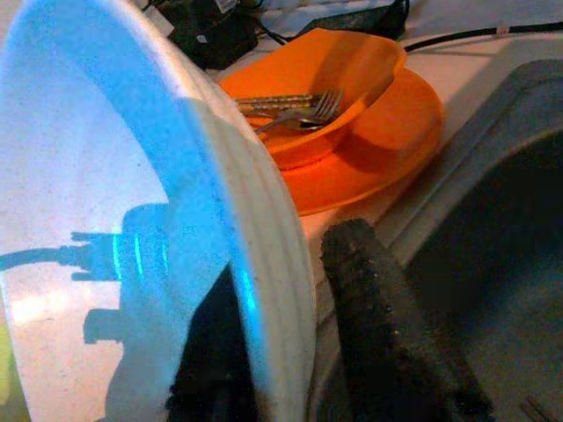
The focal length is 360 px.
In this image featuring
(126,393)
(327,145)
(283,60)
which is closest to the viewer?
(126,393)

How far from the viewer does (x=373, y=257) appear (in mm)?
75

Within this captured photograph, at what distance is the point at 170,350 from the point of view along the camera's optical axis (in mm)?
159

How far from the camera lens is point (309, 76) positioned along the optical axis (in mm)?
357

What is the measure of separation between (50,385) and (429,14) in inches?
17.87

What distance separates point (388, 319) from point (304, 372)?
0.020 metres

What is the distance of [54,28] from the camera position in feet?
0.344

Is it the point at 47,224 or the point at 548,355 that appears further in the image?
the point at 548,355

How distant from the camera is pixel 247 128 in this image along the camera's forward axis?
7.6 cm

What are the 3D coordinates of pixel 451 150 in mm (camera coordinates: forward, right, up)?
(262, 128, 42)

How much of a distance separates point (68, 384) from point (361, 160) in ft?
0.775

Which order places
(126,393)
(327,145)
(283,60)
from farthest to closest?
(283,60), (327,145), (126,393)

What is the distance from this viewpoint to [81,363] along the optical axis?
161 millimetres

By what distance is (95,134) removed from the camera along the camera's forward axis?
0.149 m

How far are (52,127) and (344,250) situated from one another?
0.442ft

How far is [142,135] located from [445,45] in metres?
0.350

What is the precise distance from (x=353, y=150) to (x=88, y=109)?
0.677 feet

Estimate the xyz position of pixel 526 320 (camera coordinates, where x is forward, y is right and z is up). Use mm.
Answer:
(320, 226, -105)

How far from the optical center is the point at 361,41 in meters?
0.313

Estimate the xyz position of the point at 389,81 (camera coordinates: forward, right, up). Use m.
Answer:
(0.240, 0.074, 0.086)

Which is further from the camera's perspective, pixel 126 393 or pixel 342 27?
pixel 342 27

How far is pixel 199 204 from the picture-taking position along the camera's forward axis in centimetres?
14.5
